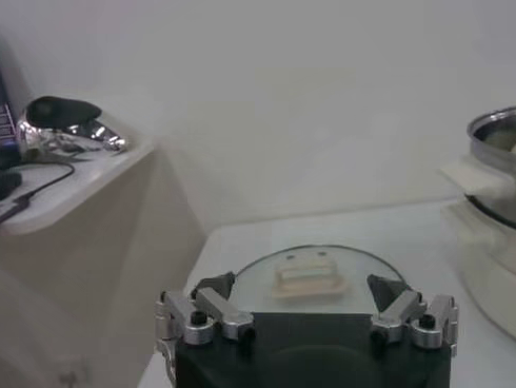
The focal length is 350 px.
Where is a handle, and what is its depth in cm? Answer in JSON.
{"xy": [481, 180], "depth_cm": 33.6}
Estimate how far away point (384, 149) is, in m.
0.679
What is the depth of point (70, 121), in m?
0.598
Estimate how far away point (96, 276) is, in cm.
81.9
